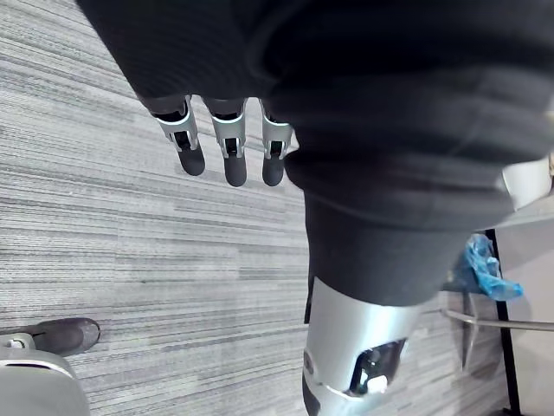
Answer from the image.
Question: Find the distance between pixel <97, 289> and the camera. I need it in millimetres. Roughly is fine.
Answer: about 522 millimetres

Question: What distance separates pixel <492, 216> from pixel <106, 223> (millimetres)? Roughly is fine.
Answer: about 633 millimetres

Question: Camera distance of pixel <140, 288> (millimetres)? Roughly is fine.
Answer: about 563 millimetres

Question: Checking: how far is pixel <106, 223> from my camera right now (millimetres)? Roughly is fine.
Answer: about 542 millimetres

